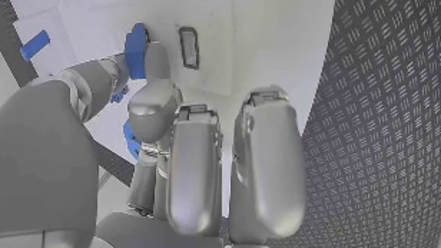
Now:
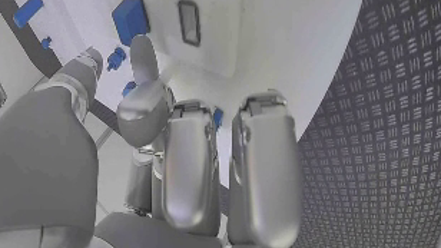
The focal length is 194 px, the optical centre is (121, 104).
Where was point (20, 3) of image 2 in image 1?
[25, 40]
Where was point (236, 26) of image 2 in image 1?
[230, 46]
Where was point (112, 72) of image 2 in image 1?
[114, 105]
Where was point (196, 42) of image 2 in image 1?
[196, 65]
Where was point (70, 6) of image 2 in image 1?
[76, 43]
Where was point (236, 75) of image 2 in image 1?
[232, 94]
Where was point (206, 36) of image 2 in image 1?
[204, 59]
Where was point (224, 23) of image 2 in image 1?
[219, 45]
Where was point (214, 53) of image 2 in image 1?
[211, 74]
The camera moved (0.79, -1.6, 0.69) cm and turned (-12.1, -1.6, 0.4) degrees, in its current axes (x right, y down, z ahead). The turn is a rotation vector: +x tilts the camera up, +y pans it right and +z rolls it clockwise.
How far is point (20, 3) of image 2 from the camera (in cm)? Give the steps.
Same point in image 1: (25, 40)
Lens distortion: too large to triangulate
Depth by eye ≈ 26.3 cm
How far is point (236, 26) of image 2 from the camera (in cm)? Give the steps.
Same point in image 1: (230, 46)
Lens distortion: too large to triangulate
Depth by eye ≈ 7.9 cm
